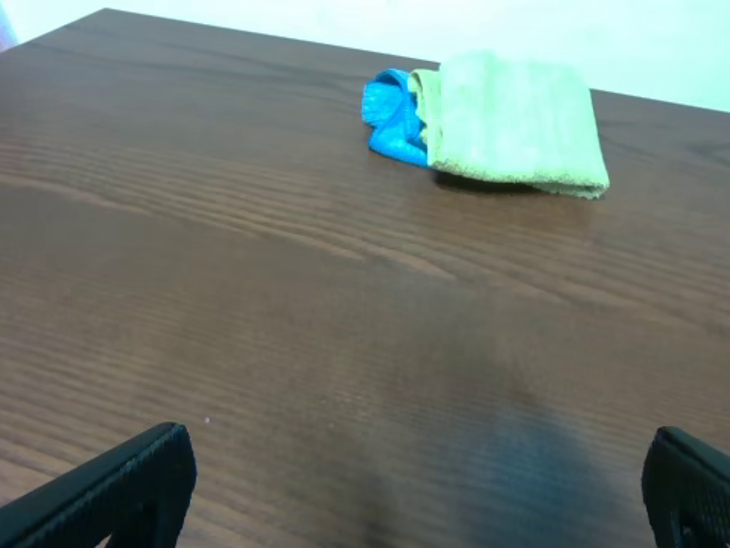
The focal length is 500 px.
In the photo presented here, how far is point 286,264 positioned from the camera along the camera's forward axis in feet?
1.093

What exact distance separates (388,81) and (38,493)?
42.7cm

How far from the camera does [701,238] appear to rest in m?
0.352

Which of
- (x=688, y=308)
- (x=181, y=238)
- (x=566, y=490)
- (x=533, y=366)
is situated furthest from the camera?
(x=181, y=238)

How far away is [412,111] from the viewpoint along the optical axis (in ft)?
1.282

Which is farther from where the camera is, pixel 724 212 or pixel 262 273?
pixel 724 212

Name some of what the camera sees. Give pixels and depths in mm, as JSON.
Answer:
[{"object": "green cloth", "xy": [517, 122], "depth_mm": 370}, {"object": "blue cloth", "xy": [393, 119], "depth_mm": 417}]

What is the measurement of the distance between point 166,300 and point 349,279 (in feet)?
0.362

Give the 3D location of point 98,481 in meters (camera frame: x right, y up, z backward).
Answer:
(-0.037, -0.029, -0.073)

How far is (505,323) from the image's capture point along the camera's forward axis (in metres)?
0.295

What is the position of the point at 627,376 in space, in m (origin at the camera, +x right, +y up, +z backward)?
(0.149, -0.059, -0.267)

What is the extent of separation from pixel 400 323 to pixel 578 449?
11.9 cm

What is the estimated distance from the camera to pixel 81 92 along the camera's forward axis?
19.82 inches

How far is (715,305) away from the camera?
30.4cm

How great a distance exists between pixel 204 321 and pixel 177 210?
0.370 feet

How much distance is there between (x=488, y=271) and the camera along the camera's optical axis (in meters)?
0.327

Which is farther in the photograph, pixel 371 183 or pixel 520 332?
pixel 371 183

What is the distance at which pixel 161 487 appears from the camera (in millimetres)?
89
